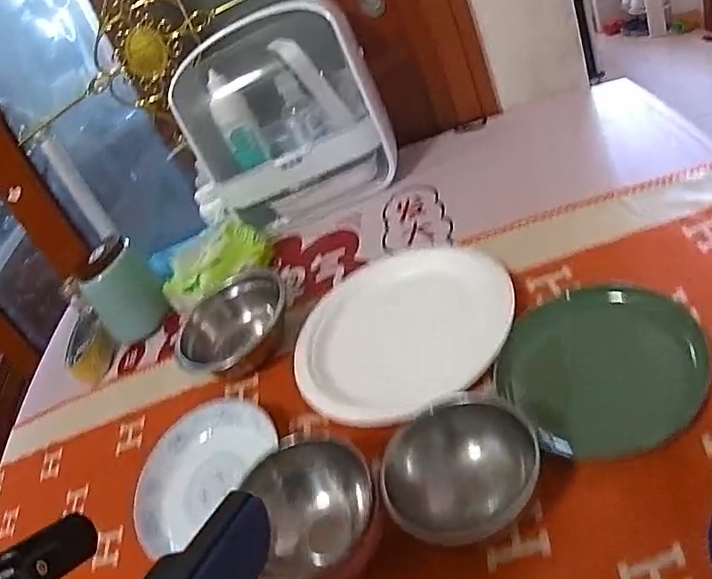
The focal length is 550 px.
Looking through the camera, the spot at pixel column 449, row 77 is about 80.4 cm away.
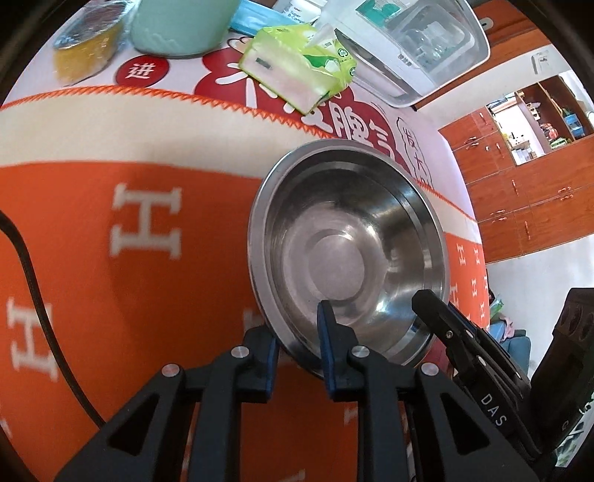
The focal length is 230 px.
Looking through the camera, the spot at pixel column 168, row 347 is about 10.9 cm away.
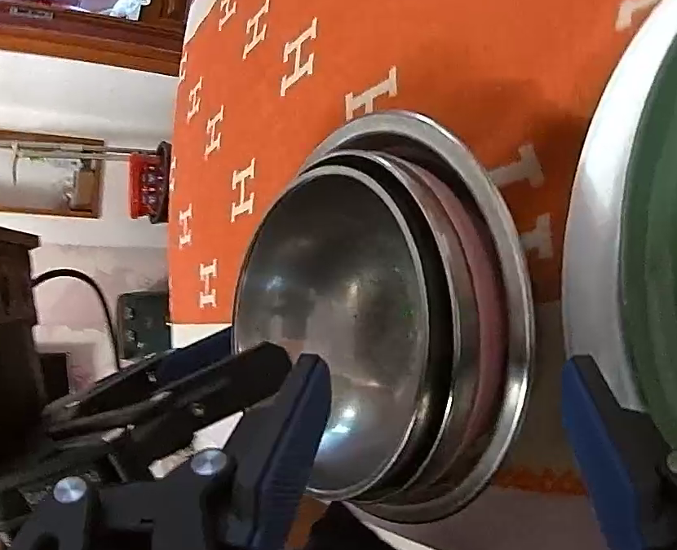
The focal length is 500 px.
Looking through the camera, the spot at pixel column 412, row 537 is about 23.7 cm away.
